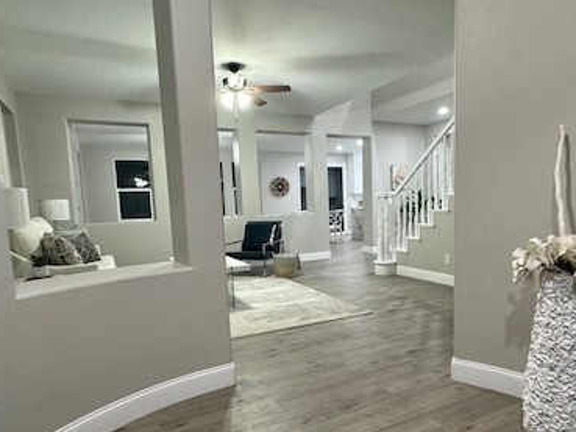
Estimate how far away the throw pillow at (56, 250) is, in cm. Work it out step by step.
Opposite edges: (36, 256), (81, 256)
Physical size ~ 36.2 cm
Size in pixels = 81 - 36 = 45 px
Focal length ~ 400 px
Depth = focal length * physical size / size in pixels = 400 * 36.2 / 45 = 321.8 cm
